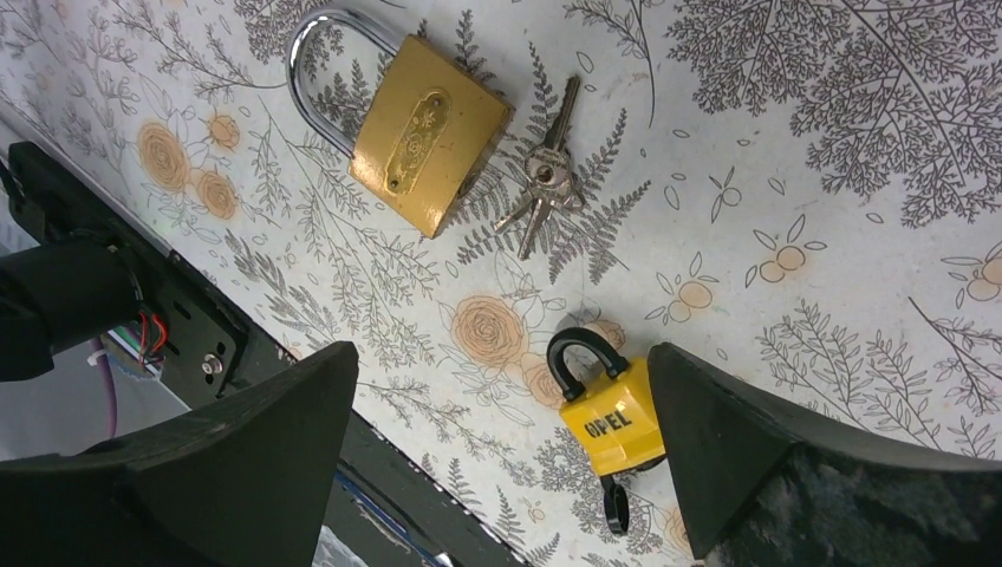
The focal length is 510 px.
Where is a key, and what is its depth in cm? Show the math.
Pixel: (554, 138)
Edge pixels: (552, 148), (576, 75)
Size in pixels = sqrt((576 - 552)**2 + (148 - 75)**2) = 77 px
Actual size ~ 2.8 cm
Distance = focal length * actual size / size in pixels = 510 * 2.8 / 77 = 18.5 cm
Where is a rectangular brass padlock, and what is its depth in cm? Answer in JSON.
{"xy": [436, 118], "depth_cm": 20.1}
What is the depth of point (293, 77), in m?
0.23
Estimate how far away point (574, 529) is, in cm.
28.5
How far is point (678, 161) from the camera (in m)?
0.19
